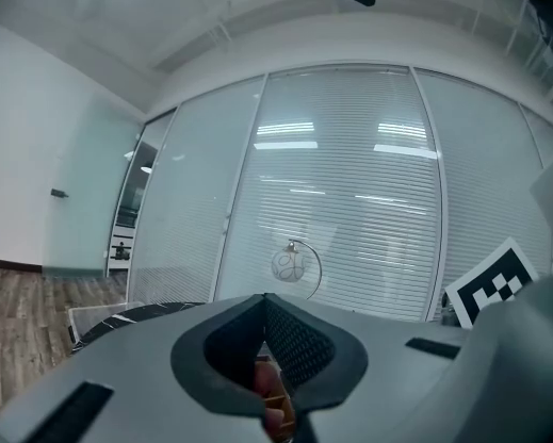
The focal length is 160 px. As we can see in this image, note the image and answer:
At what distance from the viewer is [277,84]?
0.982 metres

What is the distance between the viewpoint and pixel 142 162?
6.083 feet

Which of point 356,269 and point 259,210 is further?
point 259,210

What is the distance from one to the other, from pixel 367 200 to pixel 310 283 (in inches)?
18.68

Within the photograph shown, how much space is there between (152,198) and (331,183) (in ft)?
4.929

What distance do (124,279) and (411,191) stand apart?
3.430 m

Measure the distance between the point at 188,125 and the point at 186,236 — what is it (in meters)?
1.071

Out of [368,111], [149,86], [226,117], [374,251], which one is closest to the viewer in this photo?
[374,251]

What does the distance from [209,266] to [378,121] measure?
4.276 ft

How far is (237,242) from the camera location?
0.892 meters

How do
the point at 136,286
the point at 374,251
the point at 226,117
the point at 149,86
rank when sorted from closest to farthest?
the point at 374,251
the point at 226,117
the point at 136,286
the point at 149,86

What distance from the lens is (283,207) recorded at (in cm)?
83.4

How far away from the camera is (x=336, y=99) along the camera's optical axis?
82.1cm

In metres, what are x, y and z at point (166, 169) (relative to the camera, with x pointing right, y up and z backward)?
(-0.998, 0.467, -1.235)

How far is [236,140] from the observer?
999mm

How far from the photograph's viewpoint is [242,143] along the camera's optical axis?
974mm

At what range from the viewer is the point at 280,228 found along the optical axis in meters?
0.824

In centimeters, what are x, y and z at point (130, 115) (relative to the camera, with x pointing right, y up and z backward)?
(-207.7, 151.0, -150.3)

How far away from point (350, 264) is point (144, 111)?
320.4cm

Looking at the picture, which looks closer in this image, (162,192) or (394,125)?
(394,125)

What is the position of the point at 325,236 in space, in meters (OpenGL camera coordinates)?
(0.232, -0.074, -0.749)

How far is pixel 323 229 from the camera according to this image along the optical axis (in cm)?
75.5

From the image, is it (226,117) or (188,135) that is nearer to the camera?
(226,117)
